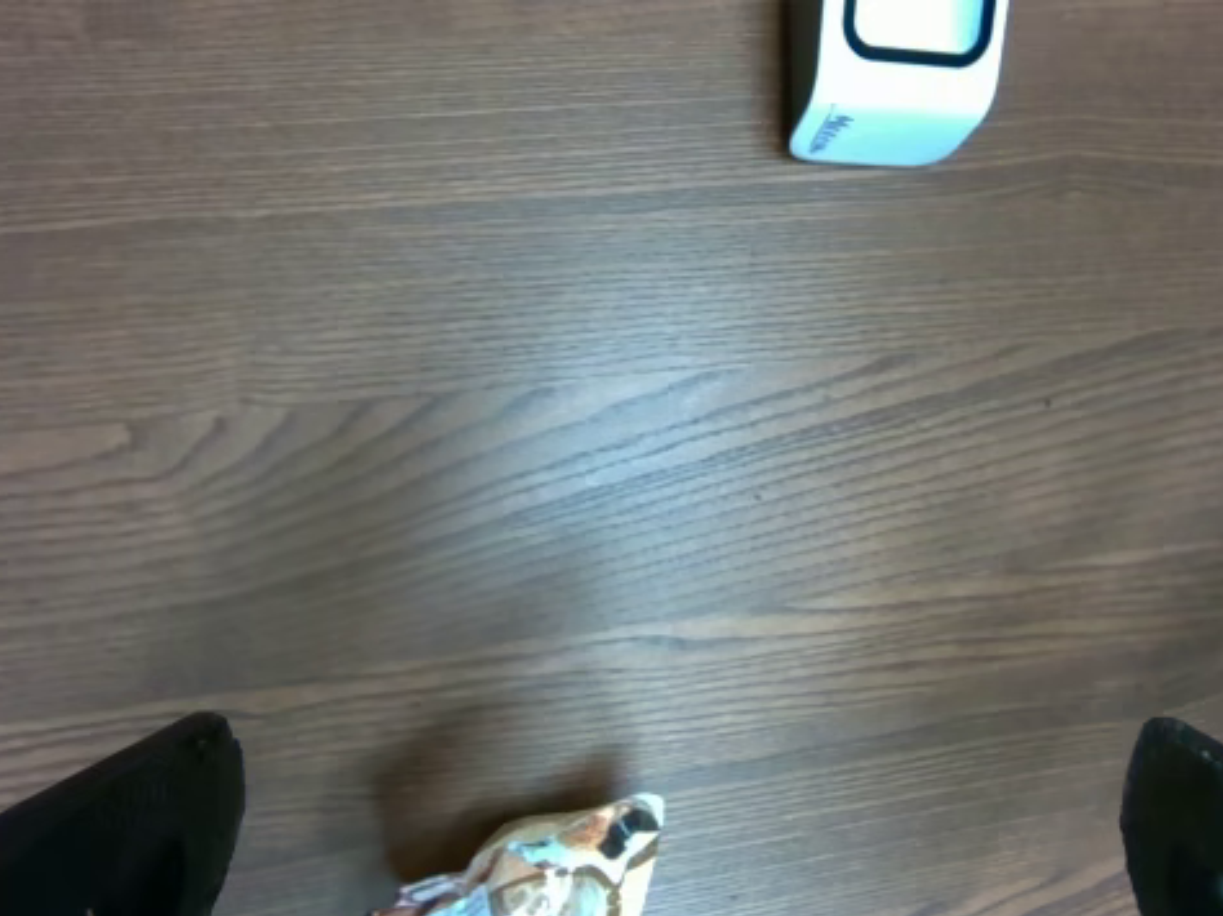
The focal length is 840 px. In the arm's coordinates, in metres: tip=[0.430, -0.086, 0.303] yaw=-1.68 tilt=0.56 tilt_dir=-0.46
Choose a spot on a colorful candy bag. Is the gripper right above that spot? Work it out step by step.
Colorful candy bag: pixel (556, 876)
Going straight down, the gripper lands at: (531, 578)
Error right in the picture ≈ 0.009 m
Error up in the picture ≈ -0.119 m
Picture right, in the arm's axes = (cos(yaw), sin(yaw)) = (cos(-1.68), sin(-1.68)) = (-0.109, -0.994)
Picture up, in the arm's axes = (-sin(yaw), cos(yaw)) = (0.994, -0.109)
Move = error right × picture right + error up × picture up = 0.009 × (-0.109, -0.994) + (-0.119) × (0.994, -0.109) = (-0.119, 0.004) m
Target = tip + move = (0.430, -0.086) + (-0.119, 0.004) = (0.311, -0.082) m
Length of the move = √((-0.119)² + 0.004²) = 0.119 m
Lined up (within 0.02 m)? 0.119 ≥ 0.02, so no
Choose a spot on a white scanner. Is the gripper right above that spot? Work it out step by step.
White scanner: pixel (894, 60)
Going straight down, the gripper lands at: (531, 578)
Error right in the picture ≈ 0.151 m
Error up in the picture ≈ 0.234 m
Picture right, in the arm's axes = (cos(yaw), sin(yaw)) = (cos(-1.68), sin(-1.68)) = (-0.109, -0.994)
Picture up, in the arm's axes = (-sin(yaw), cos(yaw)) = (0.994, -0.109)
Move = error right × picture right + error up × picture up = 0.151 × (-0.109, -0.994) + 0.234 × (0.994, -0.109) = (0.216, -0.176) m
Target = tip + move = (0.430, -0.086) + (0.216, -0.176) = (0.646, -0.262) m
Length of the move = √(0.216² + (-0.176)²) = 0.279 m
Lined up (within 0.02 m)? 0.279 ≥ 0.02, so no
